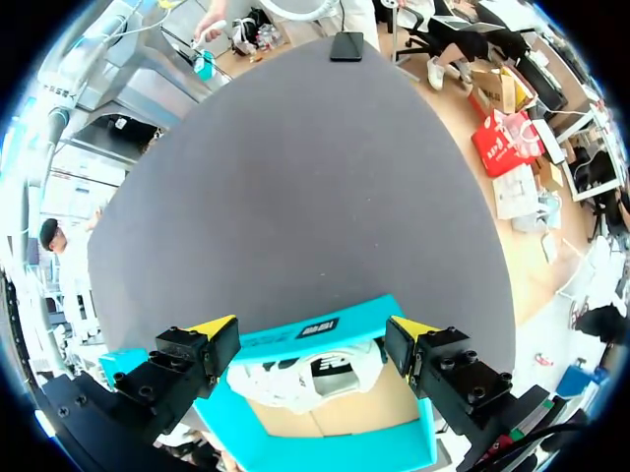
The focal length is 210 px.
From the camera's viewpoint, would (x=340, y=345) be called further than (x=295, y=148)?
No

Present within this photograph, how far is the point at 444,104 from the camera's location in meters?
0.953

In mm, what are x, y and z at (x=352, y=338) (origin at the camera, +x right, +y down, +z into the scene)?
(39, 97, 188)

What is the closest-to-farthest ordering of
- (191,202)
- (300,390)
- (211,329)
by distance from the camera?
(211,329) → (300,390) → (191,202)

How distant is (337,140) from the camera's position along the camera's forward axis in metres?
0.347

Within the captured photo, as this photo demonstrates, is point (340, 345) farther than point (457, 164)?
No

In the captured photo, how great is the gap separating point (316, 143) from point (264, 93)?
0.213 meters

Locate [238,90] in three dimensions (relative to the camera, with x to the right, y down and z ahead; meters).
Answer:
(-0.197, -0.395, 0.419)

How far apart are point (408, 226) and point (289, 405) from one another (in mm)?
332

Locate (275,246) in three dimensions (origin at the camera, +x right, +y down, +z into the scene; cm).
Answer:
(-6.7, 1.0, 36.2)

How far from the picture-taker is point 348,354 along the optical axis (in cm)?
22.5

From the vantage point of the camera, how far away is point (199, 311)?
1.308 feet

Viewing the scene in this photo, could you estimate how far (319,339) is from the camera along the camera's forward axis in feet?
0.714

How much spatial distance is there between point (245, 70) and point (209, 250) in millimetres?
1903

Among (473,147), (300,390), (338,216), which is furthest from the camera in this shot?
(473,147)

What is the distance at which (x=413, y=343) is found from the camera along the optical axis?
0.248ft

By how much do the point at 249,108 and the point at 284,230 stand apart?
1.028 ft

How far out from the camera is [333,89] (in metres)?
0.356

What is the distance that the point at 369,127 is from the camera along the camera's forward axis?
334 mm

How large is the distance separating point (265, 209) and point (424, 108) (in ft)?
1.239

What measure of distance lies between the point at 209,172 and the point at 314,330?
1.299 ft

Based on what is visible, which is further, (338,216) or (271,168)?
(271,168)

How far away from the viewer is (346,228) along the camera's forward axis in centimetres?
33.4
